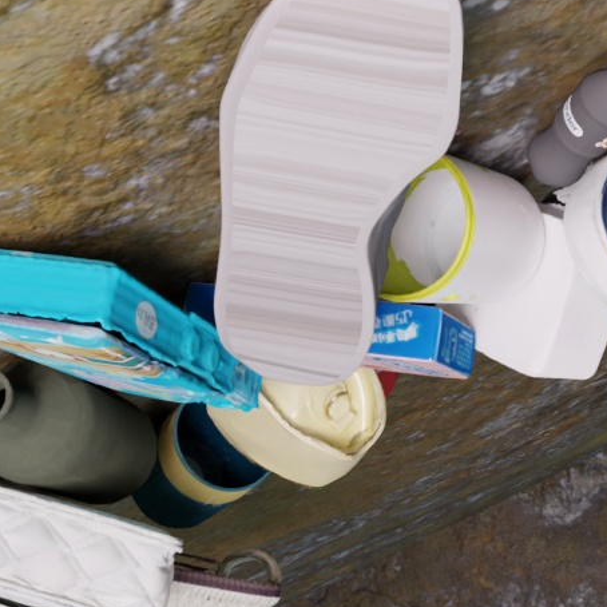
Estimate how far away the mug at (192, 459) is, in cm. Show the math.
Opposite edges: (144, 515), (226, 438)
Real span: about 8.5 cm
Span in pixels = sqrt((226 - 144)^2 + (515 - 438)^2) = 112 px
Focal length: about 1230 px
Distance from the camera = focal length * real span / span in pixels = 1230 * 8.5 / 112 = 93.3 cm
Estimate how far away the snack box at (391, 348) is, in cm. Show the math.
Opposite edges: (188, 311), (476, 339)
Real span: about 17.0 cm
Span in pixels = sqrt((476 - 188)^2 + (339 - 311)^2) = 289 px
Distance from the camera = focal length * real span / span in pixels = 1230 * 17.0 / 289 = 72.4 cm
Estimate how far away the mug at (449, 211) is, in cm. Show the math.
Opposite edges: (390, 233), (544, 233)
Real span: about 8.6 cm
Span in pixels = 544 - 390 = 154 px
Distance from the camera = focal length * real span / span in pixels = 1230 * 8.6 / 154 = 68.7 cm
